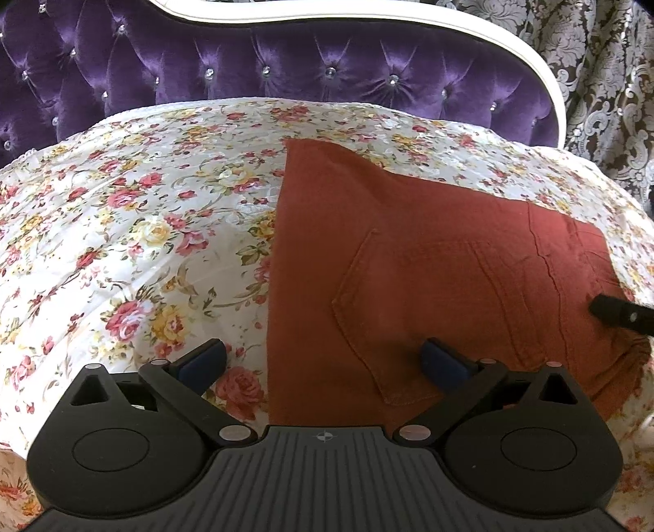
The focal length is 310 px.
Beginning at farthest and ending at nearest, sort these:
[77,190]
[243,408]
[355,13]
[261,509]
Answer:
[355,13], [77,190], [243,408], [261,509]

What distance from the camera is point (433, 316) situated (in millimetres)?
152

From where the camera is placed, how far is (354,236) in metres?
0.169

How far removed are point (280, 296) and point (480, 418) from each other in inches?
4.28

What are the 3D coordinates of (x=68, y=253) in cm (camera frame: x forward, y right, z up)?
(17.1, -19.4, 1.5)

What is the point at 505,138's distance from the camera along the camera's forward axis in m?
0.443

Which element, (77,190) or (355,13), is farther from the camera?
(355,13)

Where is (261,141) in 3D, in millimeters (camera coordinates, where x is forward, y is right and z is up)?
(298, -66, 141)

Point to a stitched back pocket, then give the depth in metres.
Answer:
[393, 319], 0.148 metres

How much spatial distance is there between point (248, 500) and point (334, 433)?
0.087ft

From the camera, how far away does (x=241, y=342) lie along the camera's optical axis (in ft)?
0.485

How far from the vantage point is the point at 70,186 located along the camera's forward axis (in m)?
0.231

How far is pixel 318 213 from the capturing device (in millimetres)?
179

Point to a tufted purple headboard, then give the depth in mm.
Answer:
(286, 69), 391 mm

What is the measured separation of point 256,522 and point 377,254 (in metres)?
0.145

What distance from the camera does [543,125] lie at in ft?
1.392

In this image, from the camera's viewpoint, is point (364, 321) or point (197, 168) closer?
point (364, 321)

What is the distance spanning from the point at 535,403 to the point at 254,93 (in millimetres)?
507

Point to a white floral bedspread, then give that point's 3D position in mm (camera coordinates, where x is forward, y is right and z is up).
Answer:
[134,228], at (192, -139, 33)

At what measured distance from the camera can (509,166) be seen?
34.7cm
